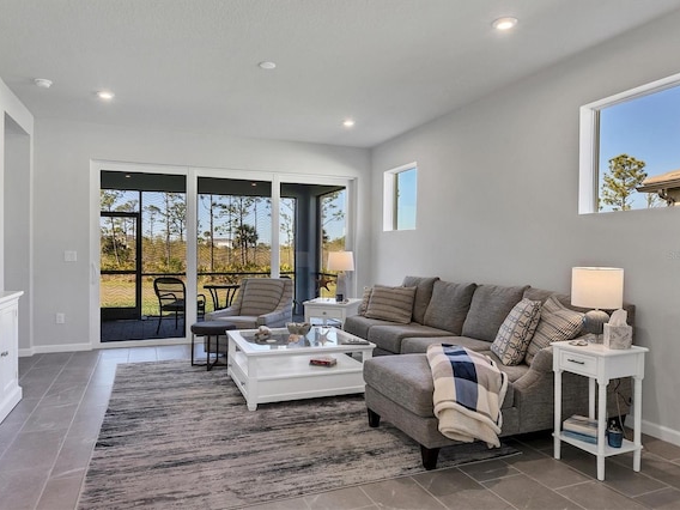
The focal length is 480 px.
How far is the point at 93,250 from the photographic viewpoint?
566cm

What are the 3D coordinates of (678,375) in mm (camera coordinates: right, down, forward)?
(2096, 746, 3008)

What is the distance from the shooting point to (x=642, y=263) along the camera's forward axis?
10.5ft

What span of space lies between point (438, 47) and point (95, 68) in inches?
109

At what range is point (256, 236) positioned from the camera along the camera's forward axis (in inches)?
256

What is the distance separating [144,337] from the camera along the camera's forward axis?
598cm

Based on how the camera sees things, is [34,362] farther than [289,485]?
Yes

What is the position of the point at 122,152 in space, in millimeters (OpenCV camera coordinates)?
(-2631, -1239, 5678)

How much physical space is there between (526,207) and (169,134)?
427cm

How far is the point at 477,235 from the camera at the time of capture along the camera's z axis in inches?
189

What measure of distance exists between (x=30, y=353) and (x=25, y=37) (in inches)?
137

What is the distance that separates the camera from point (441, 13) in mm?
3007

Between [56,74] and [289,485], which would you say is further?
[56,74]

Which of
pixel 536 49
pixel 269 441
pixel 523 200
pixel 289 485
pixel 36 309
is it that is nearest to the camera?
pixel 289 485

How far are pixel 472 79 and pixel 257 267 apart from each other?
369cm

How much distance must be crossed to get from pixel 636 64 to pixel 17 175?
5.85 meters

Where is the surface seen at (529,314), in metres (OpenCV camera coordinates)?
(1.30, 0.41, 3.29)

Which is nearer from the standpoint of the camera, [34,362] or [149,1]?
[149,1]

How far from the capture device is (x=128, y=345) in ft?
19.0

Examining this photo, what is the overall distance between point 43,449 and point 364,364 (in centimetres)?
205

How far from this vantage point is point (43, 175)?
211 inches

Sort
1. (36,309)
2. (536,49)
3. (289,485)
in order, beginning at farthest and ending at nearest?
(36,309), (536,49), (289,485)

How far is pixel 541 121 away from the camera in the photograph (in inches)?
159
